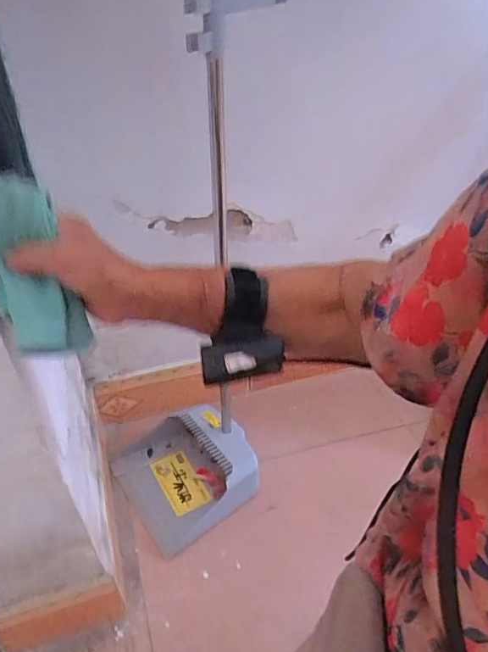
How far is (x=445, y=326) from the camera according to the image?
0.915 ft

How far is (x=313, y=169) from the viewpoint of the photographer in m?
0.859

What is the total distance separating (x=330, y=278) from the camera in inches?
16.46

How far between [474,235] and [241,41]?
443 mm

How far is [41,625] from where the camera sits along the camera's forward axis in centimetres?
63.4

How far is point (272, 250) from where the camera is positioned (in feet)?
3.112

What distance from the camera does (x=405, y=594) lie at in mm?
354

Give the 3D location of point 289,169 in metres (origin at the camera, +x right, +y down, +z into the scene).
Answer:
(0.070, -0.255, 0.832)

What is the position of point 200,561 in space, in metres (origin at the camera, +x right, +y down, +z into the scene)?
(-0.076, 0.405, 0.778)

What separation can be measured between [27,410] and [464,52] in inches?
33.08

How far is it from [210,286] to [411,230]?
2.358ft

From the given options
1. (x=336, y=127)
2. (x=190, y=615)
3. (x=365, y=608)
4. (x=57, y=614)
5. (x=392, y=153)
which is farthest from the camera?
(x=392, y=153)

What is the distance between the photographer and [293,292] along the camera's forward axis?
16.28 inches

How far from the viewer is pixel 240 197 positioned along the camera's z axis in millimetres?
835

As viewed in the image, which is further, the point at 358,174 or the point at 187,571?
the point at 358,174

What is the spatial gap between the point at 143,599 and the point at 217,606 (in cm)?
12.1

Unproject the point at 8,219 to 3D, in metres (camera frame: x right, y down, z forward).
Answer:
(-0.185, -0.082, 0.364)

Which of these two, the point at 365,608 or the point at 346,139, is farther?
the point at 346,139

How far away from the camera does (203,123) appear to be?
2.343 feet

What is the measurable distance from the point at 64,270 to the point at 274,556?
660 mm

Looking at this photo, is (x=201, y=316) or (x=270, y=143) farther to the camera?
(x=270, y=143)

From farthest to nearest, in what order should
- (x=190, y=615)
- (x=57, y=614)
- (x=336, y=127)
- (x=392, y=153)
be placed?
(x=392, y=153) > (x=336, y=127) > (x=190, y=615) > (x=57, y=614)

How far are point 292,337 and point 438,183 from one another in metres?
0.697
